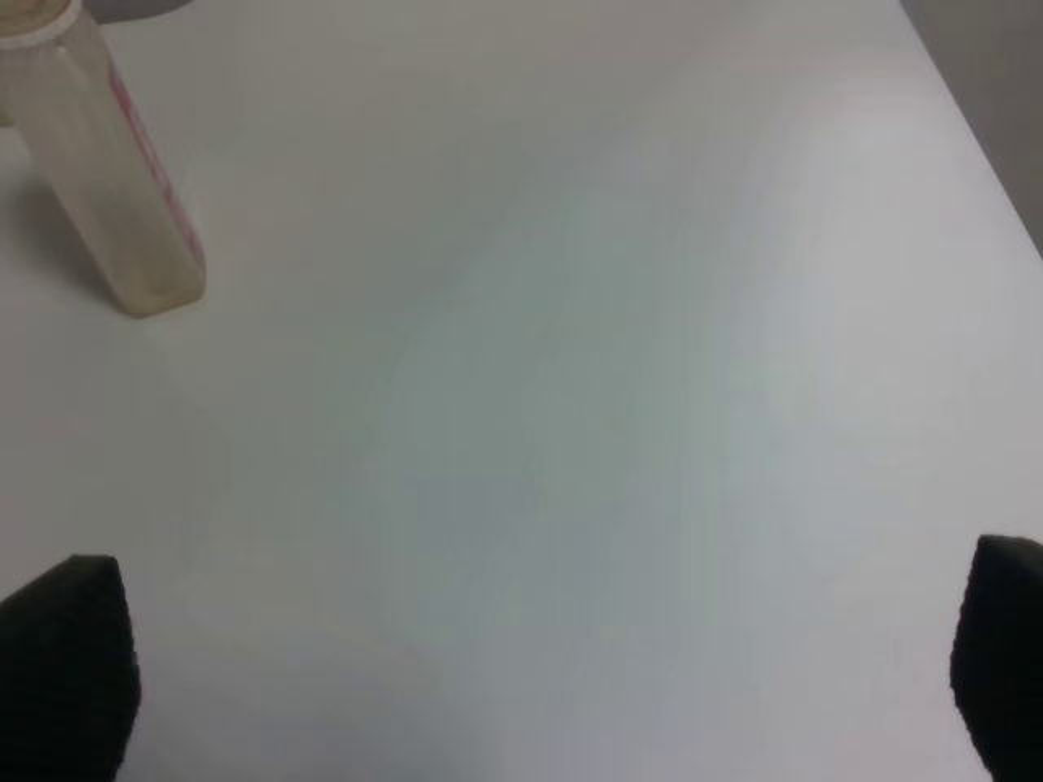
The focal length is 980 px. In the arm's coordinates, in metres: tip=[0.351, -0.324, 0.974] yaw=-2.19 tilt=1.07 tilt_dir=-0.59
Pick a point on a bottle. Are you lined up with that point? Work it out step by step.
Bottle: at (123, 196)
Where the gripper would land if it went straight down: below the image
Gap right in the image ~ -0.164 m
Gap up in the image ~ 0.251 m
Image right, in the arm's axes = (cos(yaw), sin(yaw)) = (cos(-2.19), sin(-2.19)) = (-0.580, -0.814)
Image up, in the arm's axes = (-sin(yaw), cos(yaw)) = (0.814, -0.580)
Move = gap right * image right + gap up * image up = -0.164 * (-0.580, -0.814) + 0.251 * (0.814, -0.580) = (0.299, -0.012) m
New position = tip + move = (0.351, -0.324) + (0.299, -0.012) = (0.650, -0.336) m
Distance to move = sqrt(0.299**2 + (-0.012)**2) = 0.299 m
Lined up (within 0.02 m)? 0.299 >= 0.02, so no
